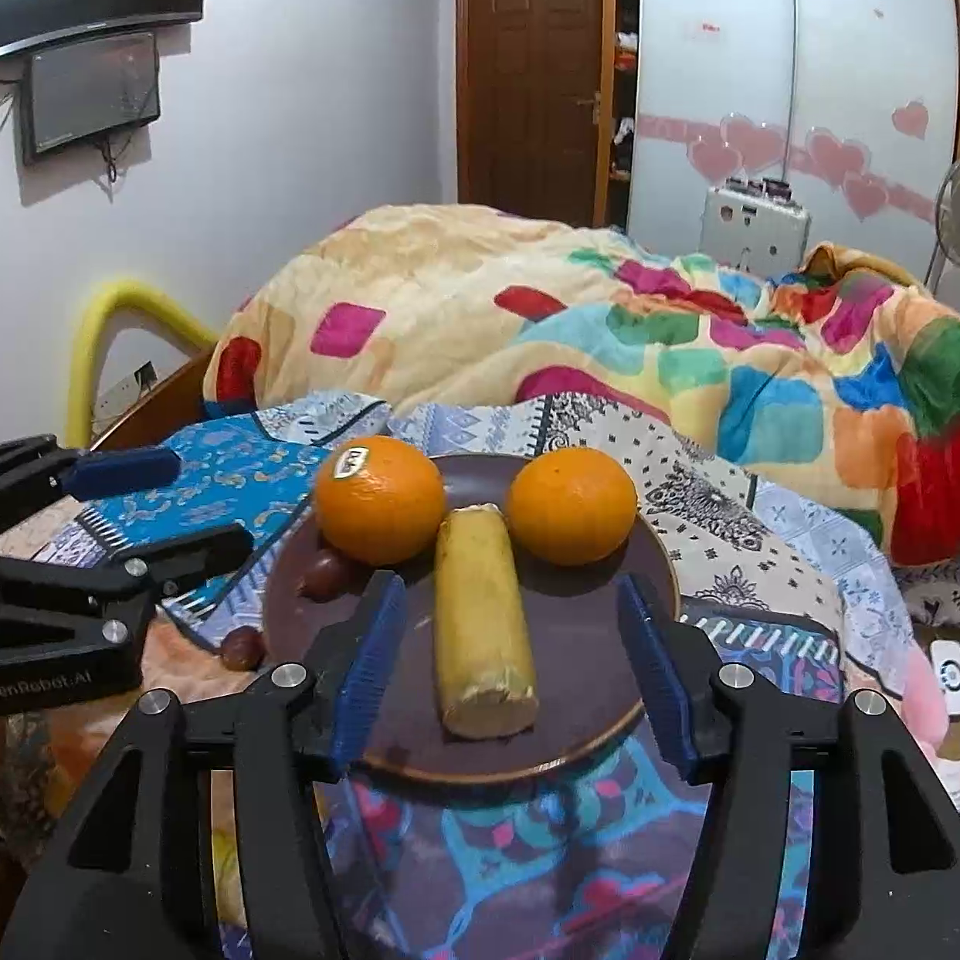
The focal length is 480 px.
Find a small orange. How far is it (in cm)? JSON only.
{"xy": [378, 494], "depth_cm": 20.7}
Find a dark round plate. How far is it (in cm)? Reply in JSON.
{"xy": [584, 679], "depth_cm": 18.4}
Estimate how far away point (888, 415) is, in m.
0.397
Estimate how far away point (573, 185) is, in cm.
217.3
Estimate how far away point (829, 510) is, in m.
0.373
